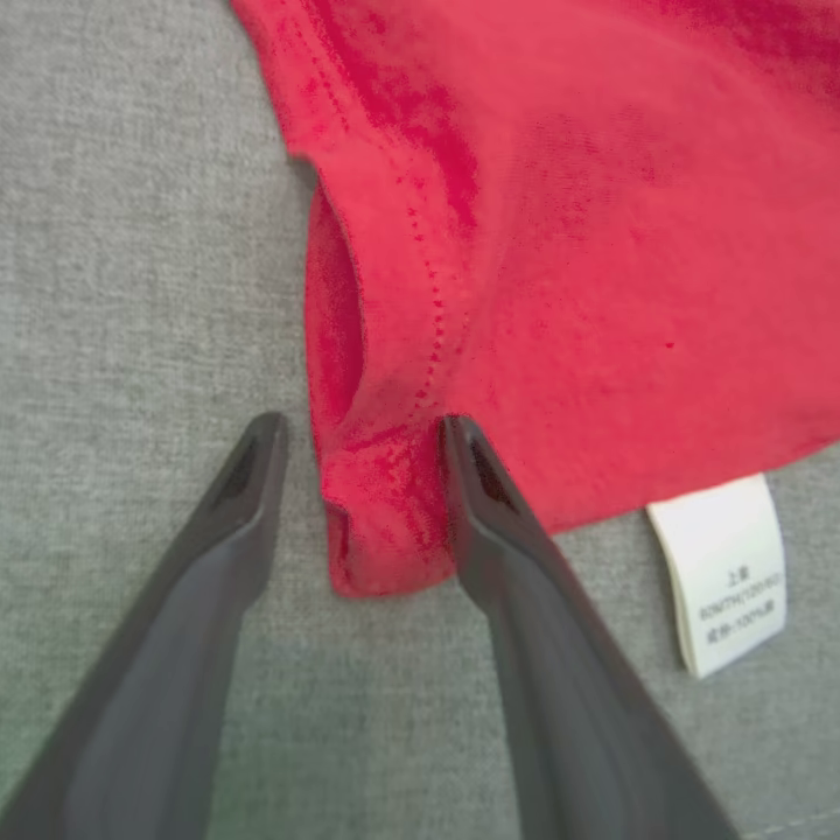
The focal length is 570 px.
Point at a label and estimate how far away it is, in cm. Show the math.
Location: (727, 571)
Edge pixels: (706, 490), (746, 653)
Apparent size = sqrt((746 - 706)^2 + (653 - 490)^2) = 168 px
Physical size: about 3.3 cm
Depth = focal length * physical size / apparent size = 570 * 3.3 / 168 = 11.2 cm
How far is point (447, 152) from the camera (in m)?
0.108
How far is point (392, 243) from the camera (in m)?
0.099
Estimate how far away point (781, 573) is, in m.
0.115
